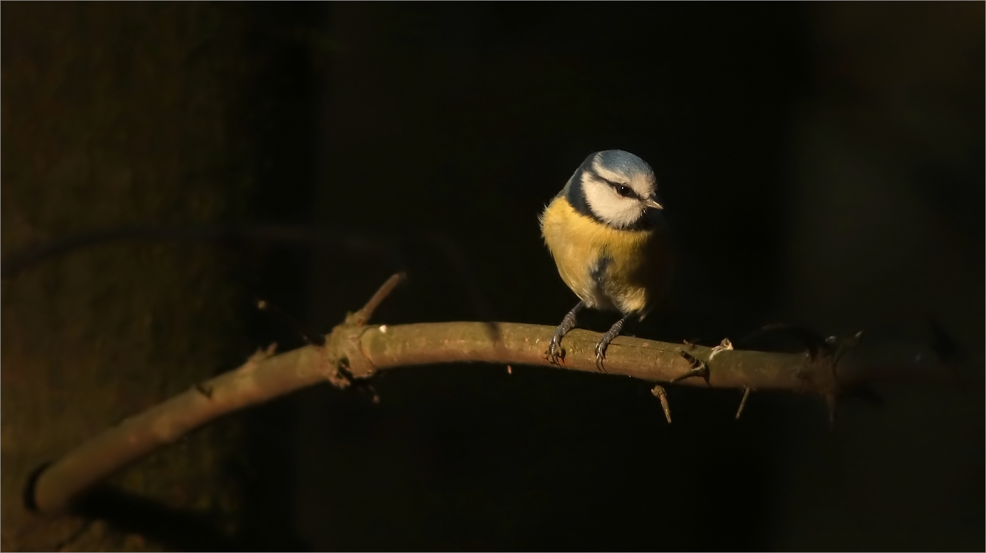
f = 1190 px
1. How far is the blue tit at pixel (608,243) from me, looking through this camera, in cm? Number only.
47.8
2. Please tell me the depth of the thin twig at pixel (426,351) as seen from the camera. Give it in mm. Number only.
397
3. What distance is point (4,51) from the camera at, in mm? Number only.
445
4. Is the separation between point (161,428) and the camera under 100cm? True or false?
True
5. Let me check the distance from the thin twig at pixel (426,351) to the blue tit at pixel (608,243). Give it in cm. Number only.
11.3
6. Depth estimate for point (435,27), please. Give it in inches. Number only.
25.7
